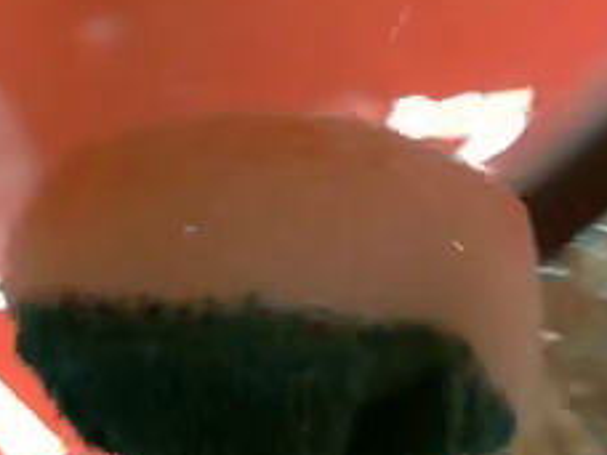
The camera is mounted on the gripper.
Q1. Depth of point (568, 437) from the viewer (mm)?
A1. Point (568, 437) sits about 256 mm away.

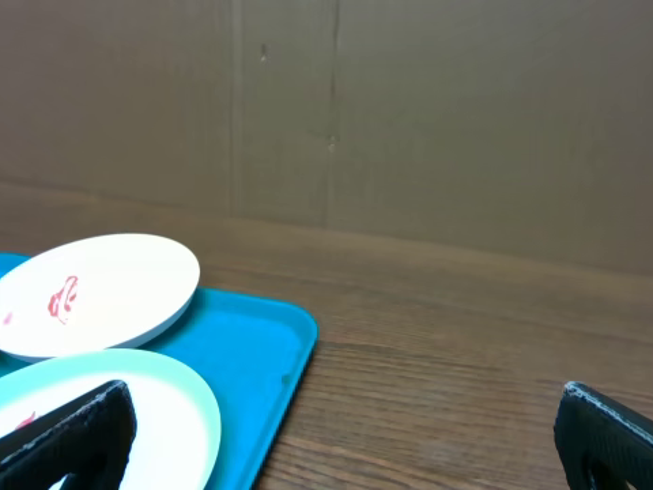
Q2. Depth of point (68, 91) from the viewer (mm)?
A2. Point (68, 91) sits about 680 mm away.

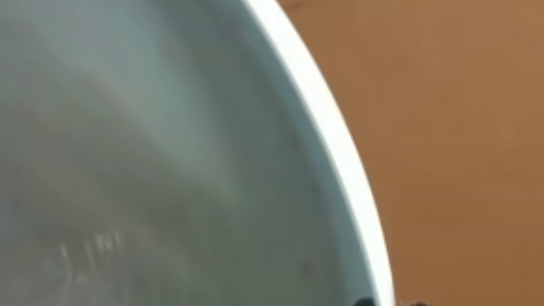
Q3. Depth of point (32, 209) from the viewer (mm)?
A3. Point (32, 209) sits about 142 mm away.

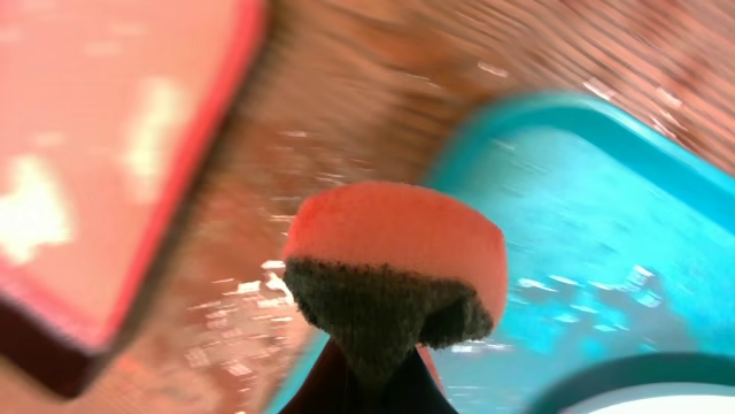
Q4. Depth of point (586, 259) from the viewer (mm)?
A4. Point (586, 259) sits about 179 mm away.

